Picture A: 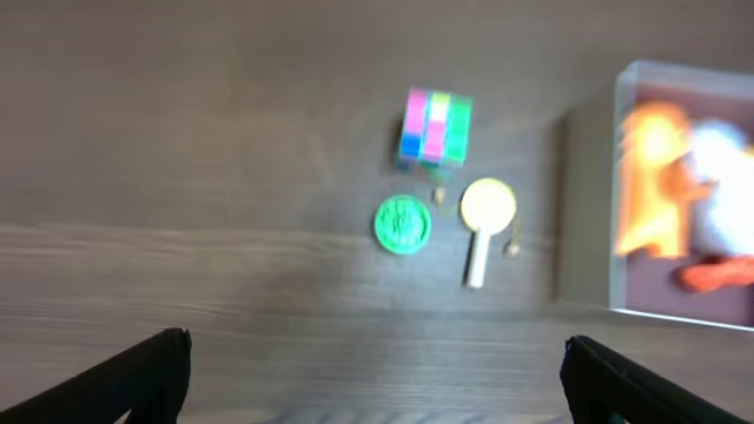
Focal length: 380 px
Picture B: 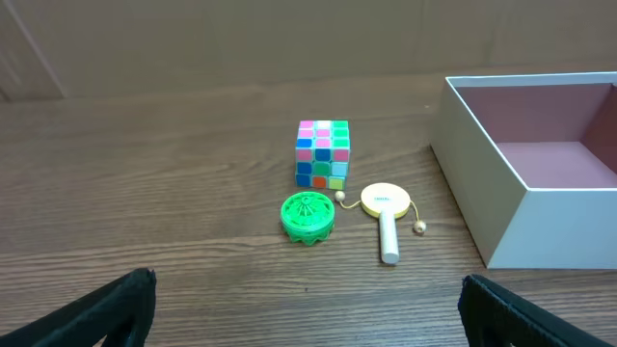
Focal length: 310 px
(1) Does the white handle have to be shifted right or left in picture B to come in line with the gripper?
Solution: left
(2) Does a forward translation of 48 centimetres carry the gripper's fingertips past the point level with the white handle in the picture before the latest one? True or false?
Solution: True.
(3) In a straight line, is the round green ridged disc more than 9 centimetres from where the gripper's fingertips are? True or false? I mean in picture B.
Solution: True.
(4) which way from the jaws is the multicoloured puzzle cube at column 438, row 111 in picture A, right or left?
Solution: right
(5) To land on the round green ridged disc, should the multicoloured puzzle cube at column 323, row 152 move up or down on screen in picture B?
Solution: down
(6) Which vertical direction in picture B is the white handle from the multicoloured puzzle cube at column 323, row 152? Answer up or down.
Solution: down
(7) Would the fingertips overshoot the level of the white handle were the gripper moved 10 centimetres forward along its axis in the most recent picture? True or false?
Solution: False.
